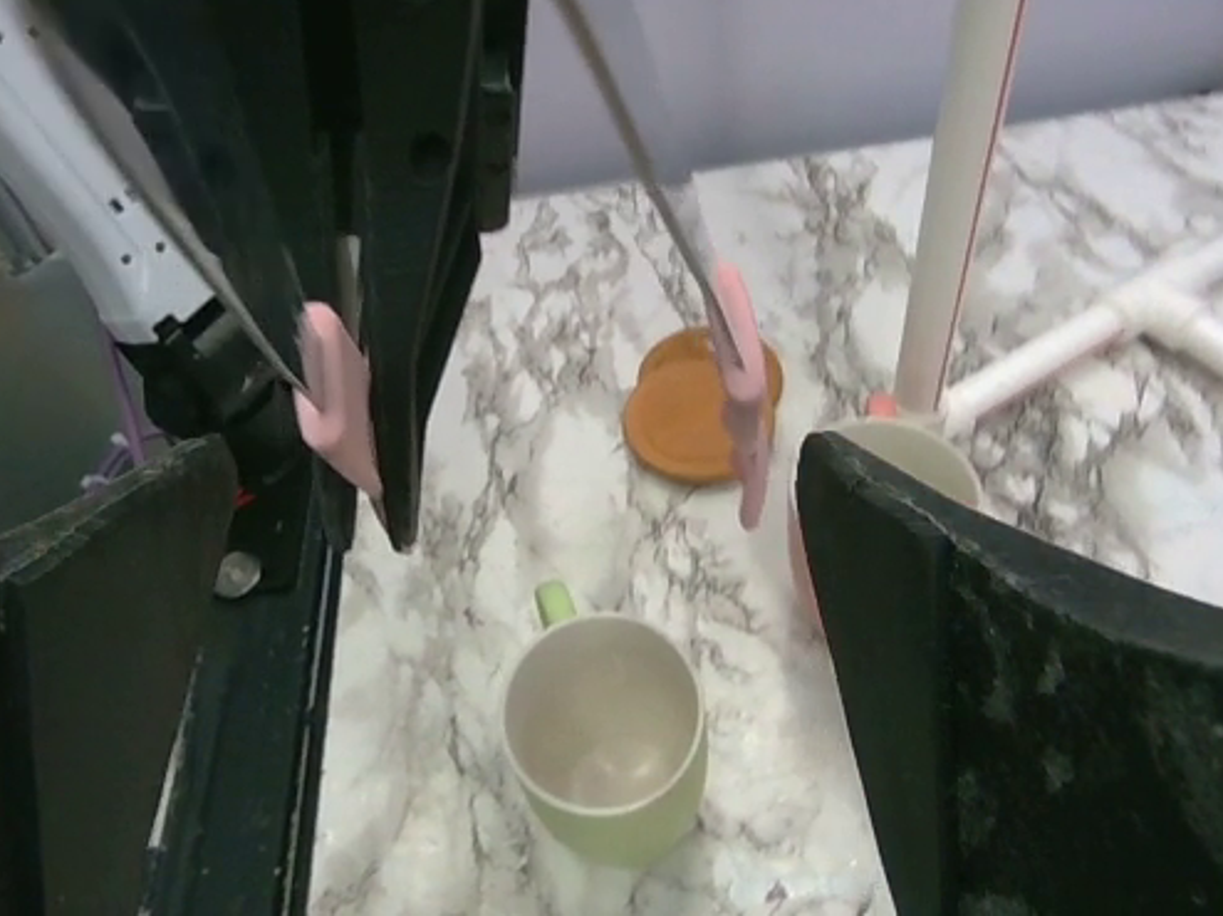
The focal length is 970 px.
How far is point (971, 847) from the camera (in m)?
0.09
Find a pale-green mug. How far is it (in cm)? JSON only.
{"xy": [602, 711], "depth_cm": 44.2}
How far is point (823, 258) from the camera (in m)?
0.69
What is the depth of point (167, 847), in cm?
46.2
